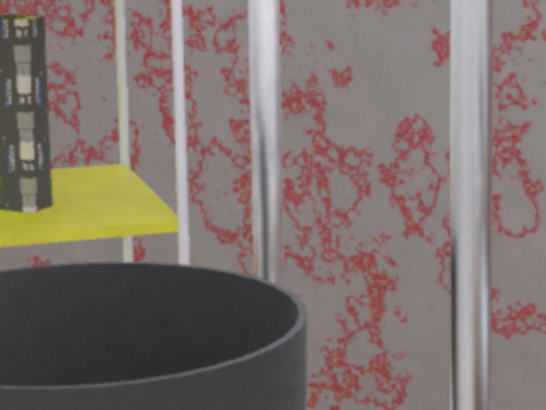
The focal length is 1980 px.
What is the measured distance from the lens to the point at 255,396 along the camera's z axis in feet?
2.330

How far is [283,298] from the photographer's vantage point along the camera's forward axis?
0.788 metres

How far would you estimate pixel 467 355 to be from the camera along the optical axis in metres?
0.675

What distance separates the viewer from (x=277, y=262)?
0.918 meters

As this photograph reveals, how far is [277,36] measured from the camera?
2.940 ft

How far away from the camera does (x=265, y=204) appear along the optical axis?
91.1 centimetres

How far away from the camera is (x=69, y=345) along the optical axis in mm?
844

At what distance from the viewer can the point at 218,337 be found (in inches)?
32.60

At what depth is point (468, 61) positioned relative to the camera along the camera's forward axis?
2.138 feet
